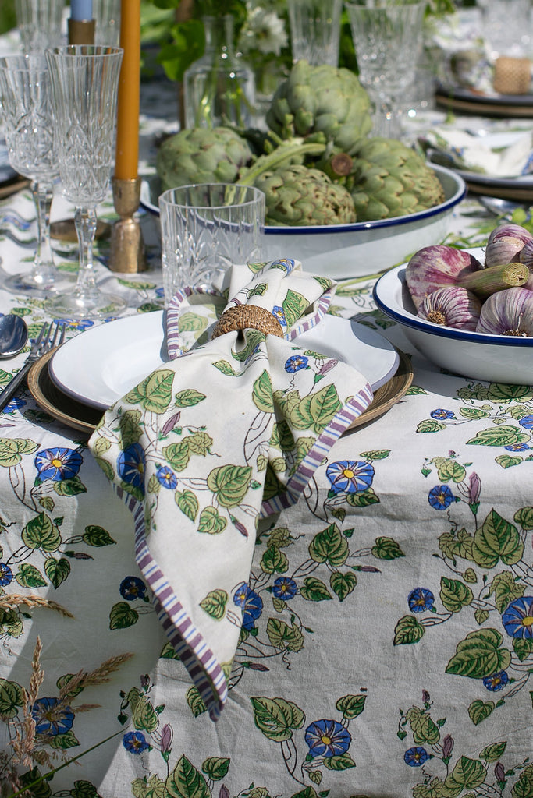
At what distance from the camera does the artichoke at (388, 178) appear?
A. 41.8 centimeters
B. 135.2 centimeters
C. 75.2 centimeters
B.
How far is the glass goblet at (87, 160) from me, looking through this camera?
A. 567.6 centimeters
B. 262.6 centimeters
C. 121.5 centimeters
C.
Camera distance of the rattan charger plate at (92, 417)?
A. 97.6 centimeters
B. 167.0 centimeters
A.
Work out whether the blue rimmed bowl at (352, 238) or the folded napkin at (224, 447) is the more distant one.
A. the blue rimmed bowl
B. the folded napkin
A.
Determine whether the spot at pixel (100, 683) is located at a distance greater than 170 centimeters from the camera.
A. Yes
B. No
B.
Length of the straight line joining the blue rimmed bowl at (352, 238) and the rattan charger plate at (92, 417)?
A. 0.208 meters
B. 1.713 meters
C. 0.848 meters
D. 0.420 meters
D.
